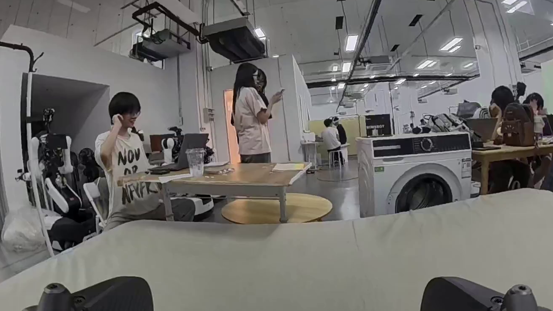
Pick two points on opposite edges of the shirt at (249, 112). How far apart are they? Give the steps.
Actual span ≈ 65.8 cm
Opposite edges: (248, 87), (253, 154)
Span in the image = √((253 - 248)² + (154 - 87)²) = 67 px
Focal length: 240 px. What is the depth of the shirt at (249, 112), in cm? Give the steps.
Depth = focal length · actual span / span in the image = 240 · 65.8 / 67 = 235.7 cm
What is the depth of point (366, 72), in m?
7.674
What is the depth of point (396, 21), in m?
7.157
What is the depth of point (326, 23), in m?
7.423
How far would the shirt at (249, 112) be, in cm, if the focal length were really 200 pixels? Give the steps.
Depth = focal length · actual span / span in the image = 200 · 65.8 / 67 = 196.4 cm
